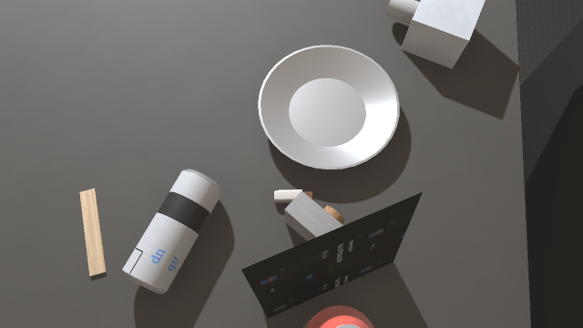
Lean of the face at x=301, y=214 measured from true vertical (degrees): 89
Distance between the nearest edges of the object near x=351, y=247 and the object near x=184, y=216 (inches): 3.4
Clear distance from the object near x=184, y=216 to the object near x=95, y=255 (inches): 1.3
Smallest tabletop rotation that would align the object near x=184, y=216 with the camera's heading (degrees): 25
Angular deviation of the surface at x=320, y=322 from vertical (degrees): 26
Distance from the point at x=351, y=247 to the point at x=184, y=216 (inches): 7.4
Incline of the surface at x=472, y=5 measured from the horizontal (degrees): 0
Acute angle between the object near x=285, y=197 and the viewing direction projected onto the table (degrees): 88
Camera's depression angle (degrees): 69
